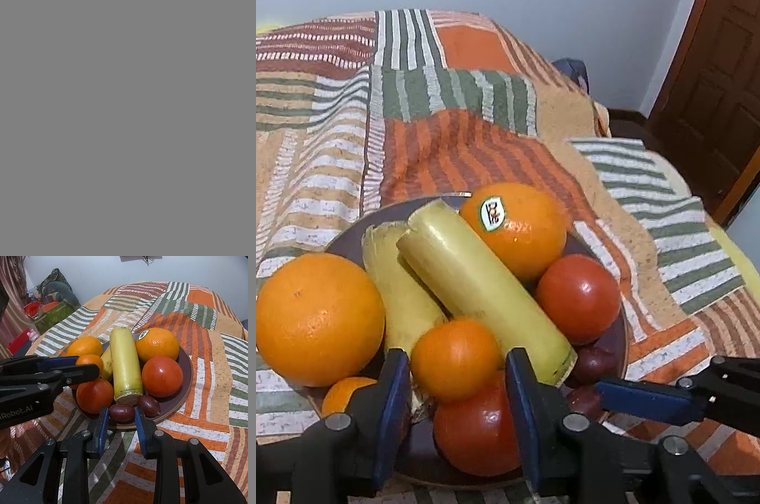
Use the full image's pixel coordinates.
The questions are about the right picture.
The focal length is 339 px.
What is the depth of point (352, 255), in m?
0.205
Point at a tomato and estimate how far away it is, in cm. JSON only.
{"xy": [479, 432], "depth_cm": 11.8}
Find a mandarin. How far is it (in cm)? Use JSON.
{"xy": [455, 358], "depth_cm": 11.5}
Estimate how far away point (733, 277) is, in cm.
25.8
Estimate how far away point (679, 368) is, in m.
0.186
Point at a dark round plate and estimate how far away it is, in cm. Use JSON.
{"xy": [622, 342], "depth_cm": 17.7}
